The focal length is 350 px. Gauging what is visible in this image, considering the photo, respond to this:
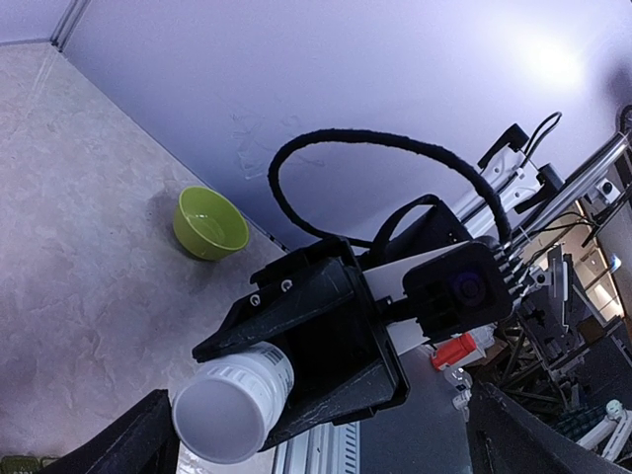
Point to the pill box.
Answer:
(20, 462)

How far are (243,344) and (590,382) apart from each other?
3.833 metres

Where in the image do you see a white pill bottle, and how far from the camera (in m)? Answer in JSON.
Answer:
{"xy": [225, 407], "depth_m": 0.087}

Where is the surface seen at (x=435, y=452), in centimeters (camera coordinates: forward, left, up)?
(52.3, -21.4, -38.8)

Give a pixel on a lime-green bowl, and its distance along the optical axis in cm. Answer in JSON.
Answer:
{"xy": [209, 223], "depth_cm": 49.3}

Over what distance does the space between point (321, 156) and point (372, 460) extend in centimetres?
51.7

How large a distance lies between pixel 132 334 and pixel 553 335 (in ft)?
14.184

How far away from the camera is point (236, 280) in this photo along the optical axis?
18.97 inches

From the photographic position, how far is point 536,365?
2983mm

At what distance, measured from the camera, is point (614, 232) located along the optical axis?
12.326ft

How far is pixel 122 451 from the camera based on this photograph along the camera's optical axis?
0.064 meters

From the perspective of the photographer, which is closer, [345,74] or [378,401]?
[378,401]

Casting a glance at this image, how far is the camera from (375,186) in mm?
659

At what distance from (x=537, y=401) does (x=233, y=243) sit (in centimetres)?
344.1

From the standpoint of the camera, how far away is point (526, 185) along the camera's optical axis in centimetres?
42.2

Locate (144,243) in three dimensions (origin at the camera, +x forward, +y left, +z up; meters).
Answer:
(0.393, 0.212, -0.007)

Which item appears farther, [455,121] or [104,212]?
[455,121]

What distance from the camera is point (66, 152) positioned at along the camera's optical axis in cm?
37.3

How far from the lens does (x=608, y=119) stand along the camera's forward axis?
53.9 cm

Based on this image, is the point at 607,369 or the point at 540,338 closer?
the point at 607,369
